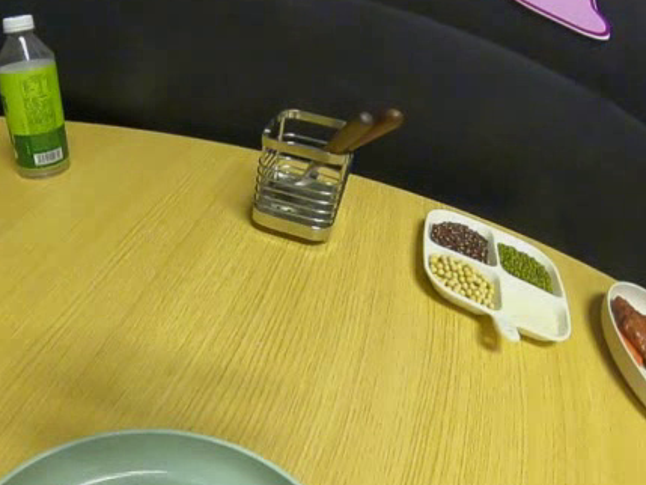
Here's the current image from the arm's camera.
Estimate how far from the lens pixel (89, 11) is. Answer: Around 548 millimetres
Estimate the distance that separates the round wooden table at (178, 289) and pixel (518, 371). Answer: Around 292 millimetres
Quick check: how far is the green-labelled bottle at (32, 103) from pixel (213, 431)? Answer: Around 400 millimetres
quick q: the green-labelled bottle at (32, 103) under 200 millimetres from the cam? Reply YES or NO. Answer: NO
Which of the two, pixel (100, 417) or the round wooden table at (178, 289), is further from the camera? Answer: The round wooden table at (178, 289)
